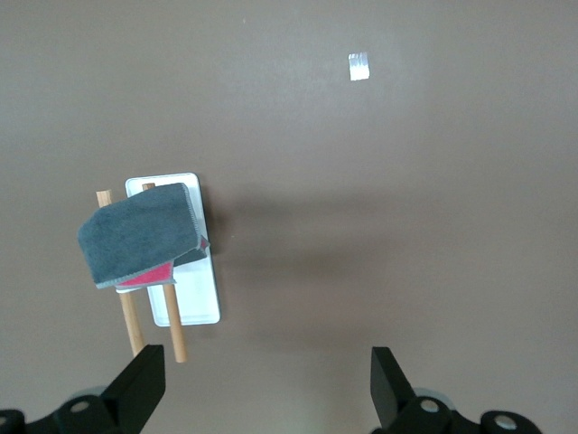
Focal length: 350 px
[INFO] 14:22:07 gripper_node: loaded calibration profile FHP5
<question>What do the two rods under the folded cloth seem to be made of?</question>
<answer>Wood</answer>
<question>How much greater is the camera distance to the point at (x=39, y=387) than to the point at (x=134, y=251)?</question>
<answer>21.9 cm</answer>
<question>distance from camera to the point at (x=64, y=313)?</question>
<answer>57.4 cm</answer>
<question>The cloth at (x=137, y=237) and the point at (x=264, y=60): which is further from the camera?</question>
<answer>the point at (x=264, y=60)</answer>
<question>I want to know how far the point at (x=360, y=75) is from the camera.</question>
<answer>47.1 cm</answer>
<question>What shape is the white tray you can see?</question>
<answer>Rectangle with rounded corners</answer>
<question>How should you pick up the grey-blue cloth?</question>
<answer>Pinch a fold of the fabric and lift slowly so the rods beneath it aren't dragged along.</answer>
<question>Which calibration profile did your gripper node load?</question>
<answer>FHP5</answer>
